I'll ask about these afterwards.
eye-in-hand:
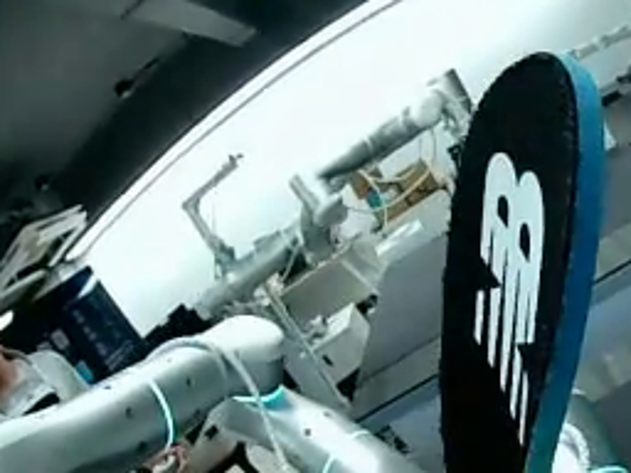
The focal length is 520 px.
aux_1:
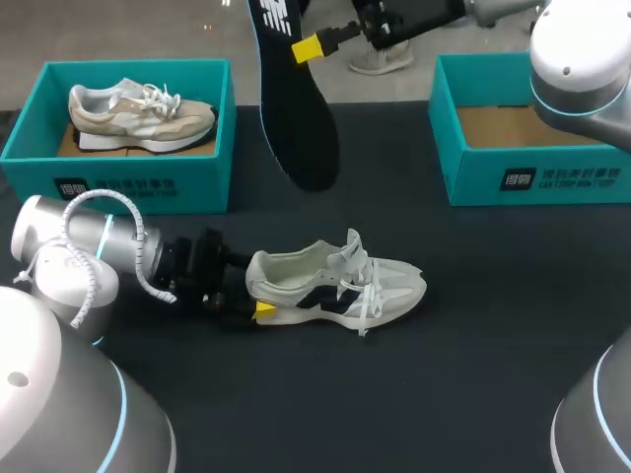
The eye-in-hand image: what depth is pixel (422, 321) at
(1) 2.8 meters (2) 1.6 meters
2
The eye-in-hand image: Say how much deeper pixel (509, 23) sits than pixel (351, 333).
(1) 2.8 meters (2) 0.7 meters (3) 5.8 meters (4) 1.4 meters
4
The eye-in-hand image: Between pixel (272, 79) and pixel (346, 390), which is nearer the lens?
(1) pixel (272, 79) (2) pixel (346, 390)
2
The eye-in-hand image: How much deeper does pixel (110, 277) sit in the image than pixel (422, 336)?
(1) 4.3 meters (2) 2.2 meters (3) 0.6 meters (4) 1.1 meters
1
